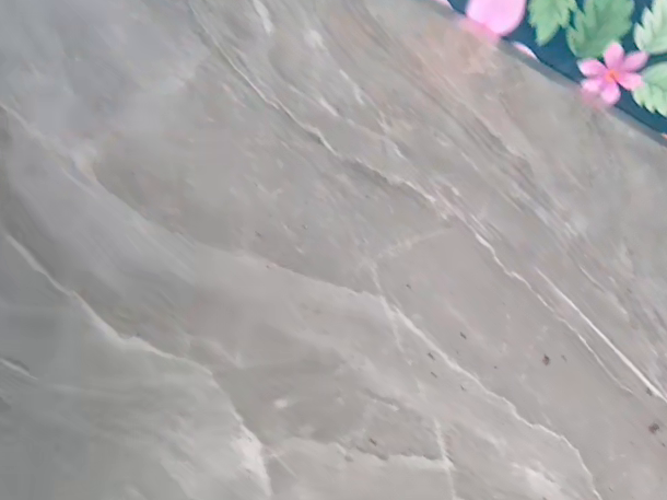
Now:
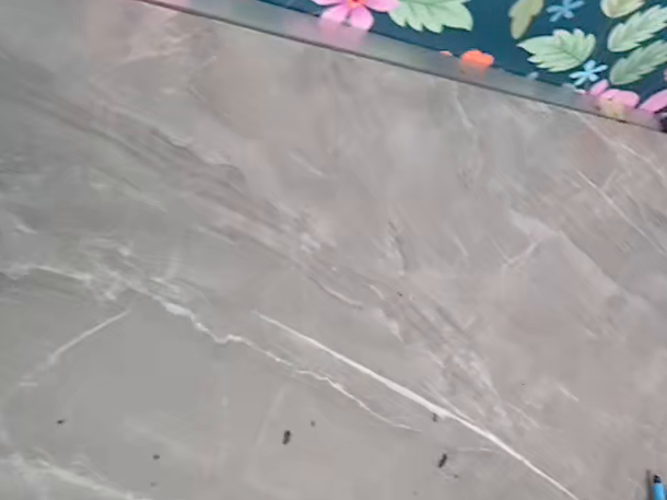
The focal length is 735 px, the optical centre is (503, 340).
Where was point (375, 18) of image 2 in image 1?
[621, 93]
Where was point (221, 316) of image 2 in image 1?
[510, 258]
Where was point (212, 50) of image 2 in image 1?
[517, 80]
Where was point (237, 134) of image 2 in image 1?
[529, 140]
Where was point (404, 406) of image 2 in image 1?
[628, 374]
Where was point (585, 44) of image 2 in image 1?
out of view
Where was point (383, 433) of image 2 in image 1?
[612, 387]
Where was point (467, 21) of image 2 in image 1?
out of view
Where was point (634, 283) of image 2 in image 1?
out of view
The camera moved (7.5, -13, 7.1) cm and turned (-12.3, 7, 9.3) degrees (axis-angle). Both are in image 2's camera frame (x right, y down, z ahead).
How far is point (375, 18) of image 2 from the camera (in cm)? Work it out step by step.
Match in image 1: (621, 93)
Lens distortion: small, but non-square pixels can throw off triangulation
Depth ≈ 52.5 cm
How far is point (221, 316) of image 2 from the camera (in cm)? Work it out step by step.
Match in image 1: (510, 258)
Lens distortion: small
With the camera's turn undone = (510, 258) rotated by (12.3, -7, -9.3) degrees = (391, 98)
Parallax in y = 98 − 316 = -218 px
Pixels from centre = 98 − 340 = -242 px
Depth = (focal length × move down − pixels from centre × move ahead) / parallax = (735 × (-13) − (-242) × 7.1) / (-218) = (-9555 − (-1718.2)) / (-218) = -7836.8 / (-218) = 35.9 cm
